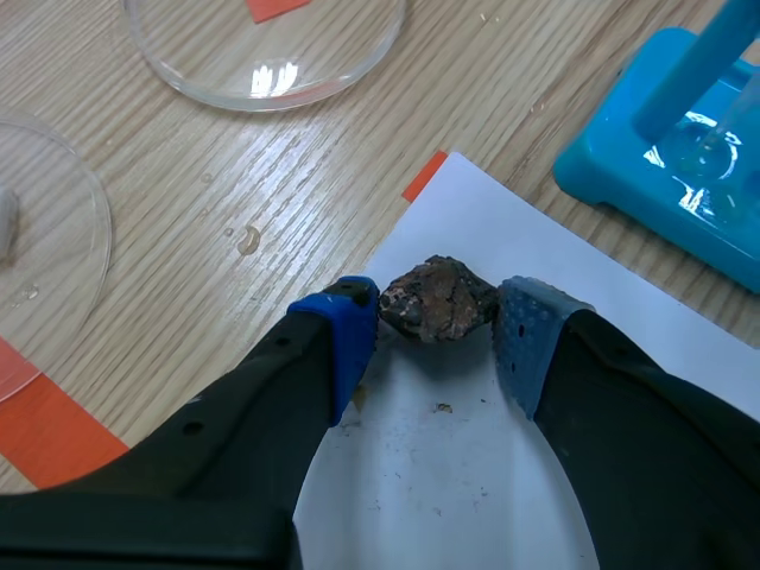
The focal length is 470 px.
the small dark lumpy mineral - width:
0.9 in
